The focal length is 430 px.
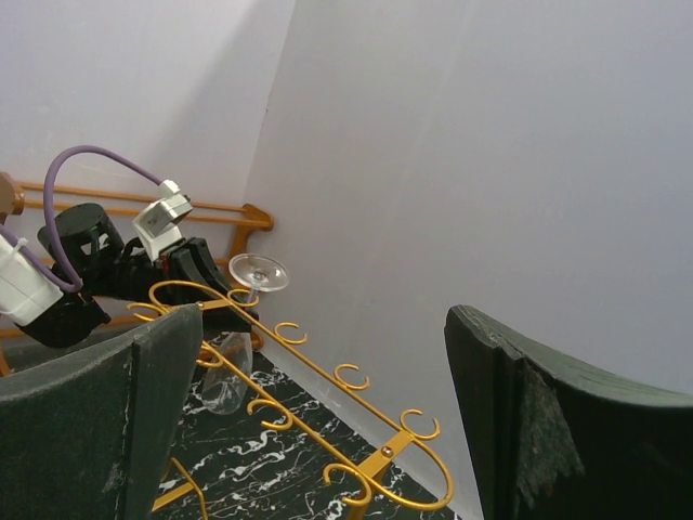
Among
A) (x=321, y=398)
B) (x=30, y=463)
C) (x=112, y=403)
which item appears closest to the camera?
(x=30, y=463)

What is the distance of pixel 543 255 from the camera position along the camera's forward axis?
66.5cm

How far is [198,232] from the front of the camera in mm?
958

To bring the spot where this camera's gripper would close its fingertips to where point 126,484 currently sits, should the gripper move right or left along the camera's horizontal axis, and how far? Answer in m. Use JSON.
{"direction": "left", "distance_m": 0.042}

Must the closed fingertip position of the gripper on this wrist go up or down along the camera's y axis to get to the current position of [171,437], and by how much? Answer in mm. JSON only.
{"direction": "down", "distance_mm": 33}

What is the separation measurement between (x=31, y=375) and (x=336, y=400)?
33.45 inches

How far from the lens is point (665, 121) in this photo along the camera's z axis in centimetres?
56.6

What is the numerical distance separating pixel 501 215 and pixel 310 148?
1.394 ft

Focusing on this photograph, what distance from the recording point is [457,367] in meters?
0.135

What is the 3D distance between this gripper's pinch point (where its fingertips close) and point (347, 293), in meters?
0.728

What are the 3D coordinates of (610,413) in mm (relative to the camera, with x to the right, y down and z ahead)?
(38, 22, 61)

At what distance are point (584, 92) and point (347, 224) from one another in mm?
462

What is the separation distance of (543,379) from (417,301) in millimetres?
716

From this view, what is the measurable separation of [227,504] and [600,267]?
0.638 metres

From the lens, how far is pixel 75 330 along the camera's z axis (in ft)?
1.522

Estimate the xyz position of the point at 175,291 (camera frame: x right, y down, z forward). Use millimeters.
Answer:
(-189, 31, 469)

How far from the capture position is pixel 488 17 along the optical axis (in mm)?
687

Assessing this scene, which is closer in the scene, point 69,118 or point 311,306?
point 69,118

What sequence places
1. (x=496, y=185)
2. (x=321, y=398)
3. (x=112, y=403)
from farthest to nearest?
(x=321, y=398)
(x=496, y=185)
(x=112, y=403)

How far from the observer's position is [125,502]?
94mm

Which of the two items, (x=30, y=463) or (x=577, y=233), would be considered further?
(x=577, y=233)

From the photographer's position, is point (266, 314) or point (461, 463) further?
point (266, 314)

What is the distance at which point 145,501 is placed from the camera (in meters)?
0.105

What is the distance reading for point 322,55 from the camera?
86.9cm

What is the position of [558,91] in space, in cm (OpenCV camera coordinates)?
(31.9, -26.1, 63.9)

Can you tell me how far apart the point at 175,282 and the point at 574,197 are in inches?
22.35

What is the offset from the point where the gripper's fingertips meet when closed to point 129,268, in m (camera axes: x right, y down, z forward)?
(-0.236, -0.012, 0.325)
